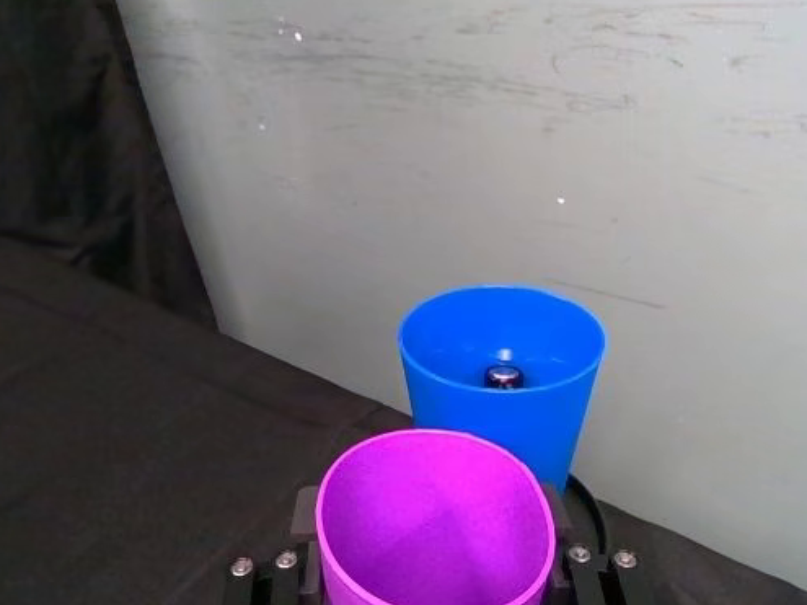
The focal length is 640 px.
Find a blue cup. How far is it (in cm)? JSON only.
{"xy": [468, 331], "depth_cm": 23.1}
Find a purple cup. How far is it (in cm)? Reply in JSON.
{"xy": [436, 524], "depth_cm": 15.7}
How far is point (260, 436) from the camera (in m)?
0.427
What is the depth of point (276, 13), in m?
0.728
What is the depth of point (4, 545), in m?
0.364
